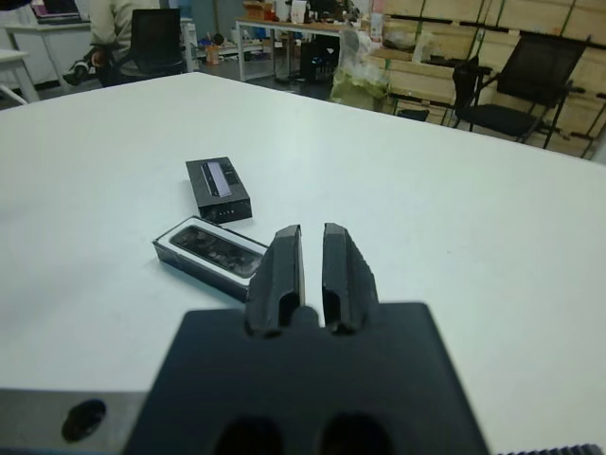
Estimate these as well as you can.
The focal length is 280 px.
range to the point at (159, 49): 1.86 m
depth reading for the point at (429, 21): 2.45 m
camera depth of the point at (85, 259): 0.25 m
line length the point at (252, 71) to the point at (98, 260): 4.54 m
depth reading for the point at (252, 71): 4.01 m
